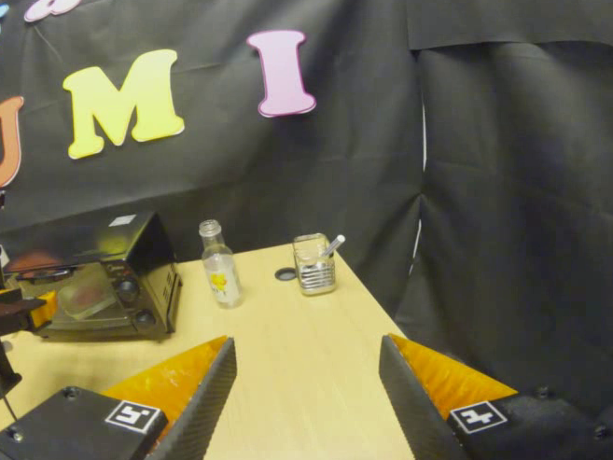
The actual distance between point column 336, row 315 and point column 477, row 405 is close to 47cm.
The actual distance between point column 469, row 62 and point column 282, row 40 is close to 53cm.
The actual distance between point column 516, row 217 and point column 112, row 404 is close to 83cm.
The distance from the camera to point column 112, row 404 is 6cm.
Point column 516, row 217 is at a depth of 63cm.
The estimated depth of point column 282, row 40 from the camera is 69cm.
